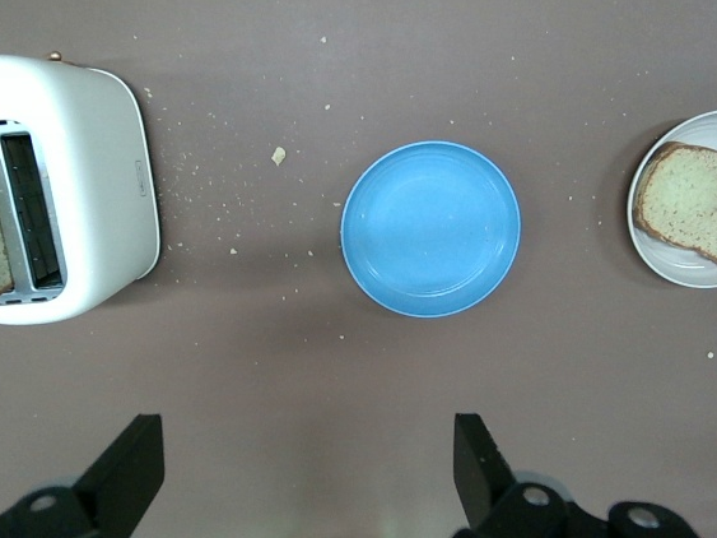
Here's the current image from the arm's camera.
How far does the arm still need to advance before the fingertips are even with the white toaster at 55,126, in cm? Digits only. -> 23.4
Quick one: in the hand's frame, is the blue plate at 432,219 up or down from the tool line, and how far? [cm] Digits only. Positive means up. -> 4.7
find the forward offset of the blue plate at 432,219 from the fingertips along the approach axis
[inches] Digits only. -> 15.8
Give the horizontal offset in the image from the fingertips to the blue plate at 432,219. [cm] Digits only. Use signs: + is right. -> 11.3
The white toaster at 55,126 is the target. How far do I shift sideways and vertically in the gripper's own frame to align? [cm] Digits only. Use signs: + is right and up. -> [-21.6, 13.0]
